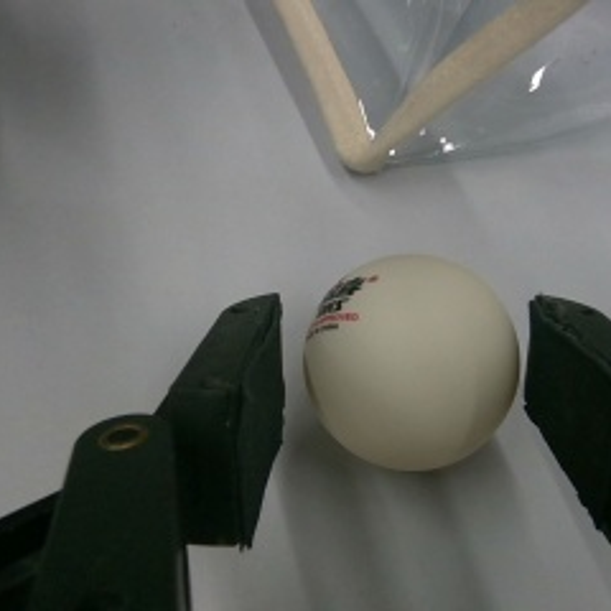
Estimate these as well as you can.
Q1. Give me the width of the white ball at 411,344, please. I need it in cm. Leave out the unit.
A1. 3.3

